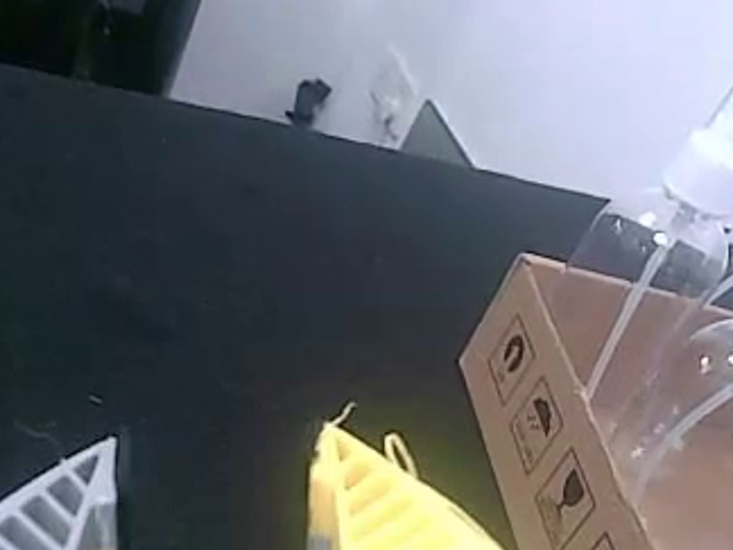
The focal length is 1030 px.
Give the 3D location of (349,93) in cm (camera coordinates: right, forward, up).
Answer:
(-3.1, 183.2, 31.9)

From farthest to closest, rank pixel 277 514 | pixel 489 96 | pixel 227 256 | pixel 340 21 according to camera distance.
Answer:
pixel 340 21 > pixel 489 96 > pixel 227 256 > pixel 277 514

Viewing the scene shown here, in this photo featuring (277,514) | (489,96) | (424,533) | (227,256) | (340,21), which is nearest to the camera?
(424,533)

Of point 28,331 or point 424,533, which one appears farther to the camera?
point 28,331

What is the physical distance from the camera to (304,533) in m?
0.29

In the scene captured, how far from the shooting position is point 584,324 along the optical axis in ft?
1.16

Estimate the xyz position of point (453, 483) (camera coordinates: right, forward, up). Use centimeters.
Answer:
(2.8, 33.5, -6.7)

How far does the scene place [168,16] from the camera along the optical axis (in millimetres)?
1688

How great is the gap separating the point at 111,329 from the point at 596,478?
5.98 inches

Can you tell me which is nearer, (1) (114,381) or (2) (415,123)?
(1) (114,381)

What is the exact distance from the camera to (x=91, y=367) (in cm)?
30.4

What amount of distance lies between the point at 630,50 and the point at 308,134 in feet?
2.50

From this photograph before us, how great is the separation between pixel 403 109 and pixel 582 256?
4.332ft

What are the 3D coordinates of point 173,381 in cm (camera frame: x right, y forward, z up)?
(-6.0, 31.5, -3.3)

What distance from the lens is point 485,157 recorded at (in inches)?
55.37

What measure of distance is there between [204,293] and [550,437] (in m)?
0.12

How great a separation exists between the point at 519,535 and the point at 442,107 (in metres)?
1.24

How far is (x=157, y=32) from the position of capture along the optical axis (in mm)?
1702

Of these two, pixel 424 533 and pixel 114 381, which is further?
pixel 114 381

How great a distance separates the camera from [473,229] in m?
0.48

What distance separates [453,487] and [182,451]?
91mm

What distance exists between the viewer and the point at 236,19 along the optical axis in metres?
1.80

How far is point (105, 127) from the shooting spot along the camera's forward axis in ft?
1.36
